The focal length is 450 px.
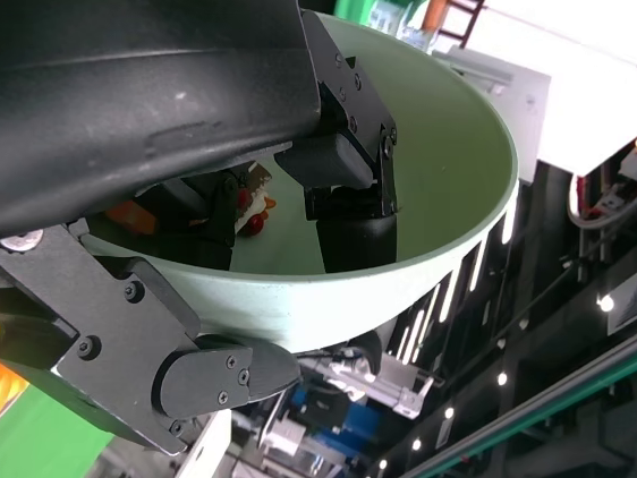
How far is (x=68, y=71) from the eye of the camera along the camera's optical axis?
64mm

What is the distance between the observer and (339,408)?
10.088 feet

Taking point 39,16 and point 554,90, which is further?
point 554,90

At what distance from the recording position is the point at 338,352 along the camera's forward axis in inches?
103.08

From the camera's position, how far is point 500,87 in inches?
48.76

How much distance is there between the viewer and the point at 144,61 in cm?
7.1

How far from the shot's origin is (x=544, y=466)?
3.901m

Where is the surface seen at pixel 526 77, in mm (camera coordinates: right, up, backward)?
(617, 479, -1293)

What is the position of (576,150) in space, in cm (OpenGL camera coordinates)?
(115.1, 39.7, -193.3)

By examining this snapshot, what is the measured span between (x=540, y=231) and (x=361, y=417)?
3.410m

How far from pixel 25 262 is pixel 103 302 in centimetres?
1.7

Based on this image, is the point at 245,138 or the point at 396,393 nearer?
the point at 245,138

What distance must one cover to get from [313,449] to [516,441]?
8.875 feet

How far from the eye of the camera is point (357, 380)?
2.530 meters

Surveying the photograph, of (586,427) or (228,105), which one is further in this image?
(586,427)

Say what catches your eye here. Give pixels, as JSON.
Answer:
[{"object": "cake", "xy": [253, 197]}]

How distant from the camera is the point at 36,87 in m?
0.062

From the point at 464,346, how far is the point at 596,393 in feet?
8.014
